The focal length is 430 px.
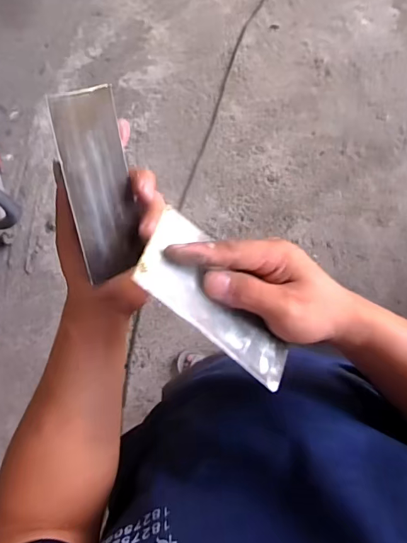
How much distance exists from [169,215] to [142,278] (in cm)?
6.2

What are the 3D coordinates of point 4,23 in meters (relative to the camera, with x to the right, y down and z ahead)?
(-0.691, -0.859, 1.493)

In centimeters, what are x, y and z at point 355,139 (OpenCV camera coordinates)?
(49.2, -42.9, 140.0)

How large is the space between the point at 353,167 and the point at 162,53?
746 mm

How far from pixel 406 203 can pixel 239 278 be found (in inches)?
50.07

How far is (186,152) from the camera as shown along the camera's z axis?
1437 mm

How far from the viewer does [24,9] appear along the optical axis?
4.849 ft

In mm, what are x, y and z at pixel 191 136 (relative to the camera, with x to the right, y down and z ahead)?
(-39, -452, 1441)

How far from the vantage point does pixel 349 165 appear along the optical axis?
1401 millimetres

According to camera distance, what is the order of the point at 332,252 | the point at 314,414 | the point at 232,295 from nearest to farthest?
the point at 232,295
the point at 314,414
the point at 332,252

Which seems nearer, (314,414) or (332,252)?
(314,414)

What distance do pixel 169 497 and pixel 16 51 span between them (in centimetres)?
163.3

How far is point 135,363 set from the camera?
1434mm

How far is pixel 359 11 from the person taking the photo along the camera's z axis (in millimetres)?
1409

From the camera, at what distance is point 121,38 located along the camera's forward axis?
1.476 meters

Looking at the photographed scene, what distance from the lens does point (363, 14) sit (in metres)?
1.415

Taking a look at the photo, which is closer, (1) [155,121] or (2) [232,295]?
(2) [232,295]

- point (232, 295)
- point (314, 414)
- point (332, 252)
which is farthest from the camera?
point (332, 252)

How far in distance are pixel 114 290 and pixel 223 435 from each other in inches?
5.89

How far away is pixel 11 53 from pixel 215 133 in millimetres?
770

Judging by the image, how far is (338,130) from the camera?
1.401 m

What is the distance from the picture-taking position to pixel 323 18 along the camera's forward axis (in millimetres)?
1418
